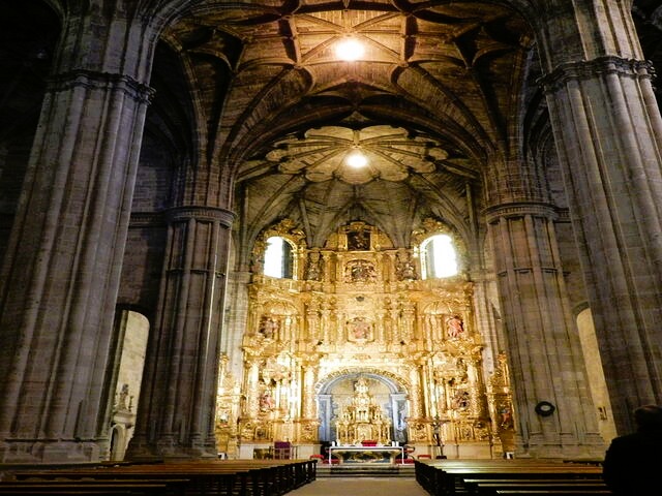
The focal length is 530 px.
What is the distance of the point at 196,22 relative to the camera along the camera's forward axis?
16.2 meters

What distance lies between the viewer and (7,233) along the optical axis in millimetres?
18250

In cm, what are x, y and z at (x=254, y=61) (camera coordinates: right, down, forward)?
(-262, -644, 1827)

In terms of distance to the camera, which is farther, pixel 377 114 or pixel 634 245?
pixel 377 114

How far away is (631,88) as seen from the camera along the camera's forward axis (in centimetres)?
1012

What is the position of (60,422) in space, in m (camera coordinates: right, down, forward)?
(-4.32, 2.78, 8.46)

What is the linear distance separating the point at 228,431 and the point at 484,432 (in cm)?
1164

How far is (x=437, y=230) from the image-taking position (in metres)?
29.5

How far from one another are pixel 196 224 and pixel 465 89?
10736 mm

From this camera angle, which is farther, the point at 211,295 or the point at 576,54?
the point at 211,295

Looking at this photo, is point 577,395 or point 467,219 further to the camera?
point 467,219

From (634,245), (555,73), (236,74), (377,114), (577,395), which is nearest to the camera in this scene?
(634,245)

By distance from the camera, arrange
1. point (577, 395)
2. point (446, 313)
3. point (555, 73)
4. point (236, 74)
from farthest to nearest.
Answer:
point (446, 313), point (236, 74), point (577, 395), point (555, 73)

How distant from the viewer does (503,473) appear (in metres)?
6.59

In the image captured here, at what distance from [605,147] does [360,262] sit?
20574mm

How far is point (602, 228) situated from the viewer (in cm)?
925

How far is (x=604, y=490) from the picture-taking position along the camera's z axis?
4.73m

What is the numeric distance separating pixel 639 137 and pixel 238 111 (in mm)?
13823

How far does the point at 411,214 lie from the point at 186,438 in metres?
18.6

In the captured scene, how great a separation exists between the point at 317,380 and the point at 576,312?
1368 cm

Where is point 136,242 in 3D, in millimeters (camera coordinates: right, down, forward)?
(-6925, -202, 18812)

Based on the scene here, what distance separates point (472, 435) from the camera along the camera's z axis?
24203mm

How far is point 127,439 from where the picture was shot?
829 inches
